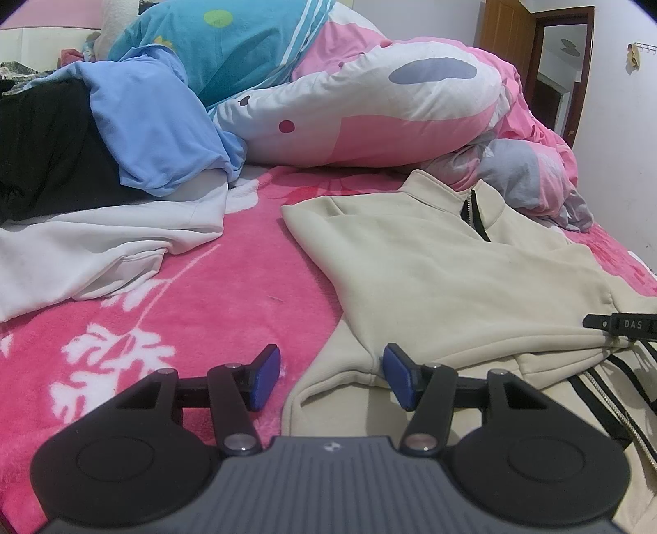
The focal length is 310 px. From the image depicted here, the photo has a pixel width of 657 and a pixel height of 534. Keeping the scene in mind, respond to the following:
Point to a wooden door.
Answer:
[507, 31]

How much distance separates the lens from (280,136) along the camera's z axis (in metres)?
0.38

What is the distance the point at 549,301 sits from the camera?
21.9 centimetres

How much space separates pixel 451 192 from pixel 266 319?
34.0cm

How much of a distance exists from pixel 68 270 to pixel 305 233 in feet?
0.62

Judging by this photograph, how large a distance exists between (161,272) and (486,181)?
0.51 meters

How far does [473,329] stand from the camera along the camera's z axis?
171 mm

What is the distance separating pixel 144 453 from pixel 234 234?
0.799 ft

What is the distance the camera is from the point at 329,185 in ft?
1.40

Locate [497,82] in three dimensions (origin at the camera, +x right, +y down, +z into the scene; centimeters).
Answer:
(32.6, -38.7, 43.8)

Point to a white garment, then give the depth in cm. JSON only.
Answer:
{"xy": [102, 246], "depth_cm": 17.2}

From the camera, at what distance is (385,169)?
518mm

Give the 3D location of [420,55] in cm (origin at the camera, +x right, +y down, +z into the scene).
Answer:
(14.1, -35.6, 37.2)

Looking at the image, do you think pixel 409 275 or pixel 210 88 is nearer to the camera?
pixel 409 275

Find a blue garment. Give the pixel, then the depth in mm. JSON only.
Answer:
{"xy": [151, 135], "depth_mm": 211}

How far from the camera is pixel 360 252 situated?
9.14 inches

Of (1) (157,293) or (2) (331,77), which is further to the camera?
(2) (331,77)

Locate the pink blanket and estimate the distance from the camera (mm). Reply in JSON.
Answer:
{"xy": [205, 295], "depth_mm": 193}

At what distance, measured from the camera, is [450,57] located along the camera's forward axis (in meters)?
0.41

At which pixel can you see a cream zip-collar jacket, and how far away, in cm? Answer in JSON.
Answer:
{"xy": [431, 267], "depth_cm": 21.9}

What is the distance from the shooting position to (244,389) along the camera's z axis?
0.10 m

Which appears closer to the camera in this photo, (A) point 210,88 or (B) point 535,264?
(B) point 535,264
